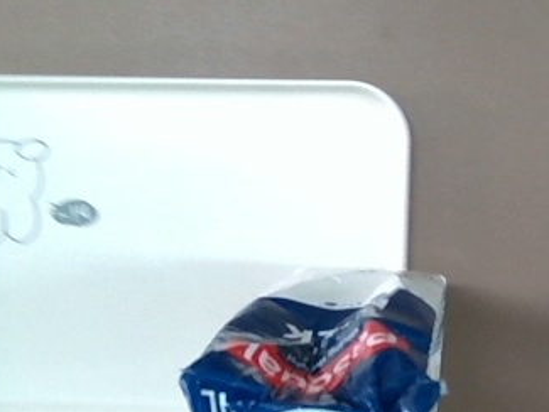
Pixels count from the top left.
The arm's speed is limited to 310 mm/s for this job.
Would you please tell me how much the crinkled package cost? Sorry, the photo can't show that.
Work out how far pixel (296, 211) is from the camera's viewpoint. Approx. 406mm.
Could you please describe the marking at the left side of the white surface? It has a faint grey line drawing with a small darker grey oval mark beside it.
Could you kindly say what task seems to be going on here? Possibly picking up or placing a package.
Let me know whether the tray seen at (156, 319) is farther from the camera than 300mm. (yes/no) Yes.
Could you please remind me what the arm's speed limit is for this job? The arm's speed limit is 310 mm/s.
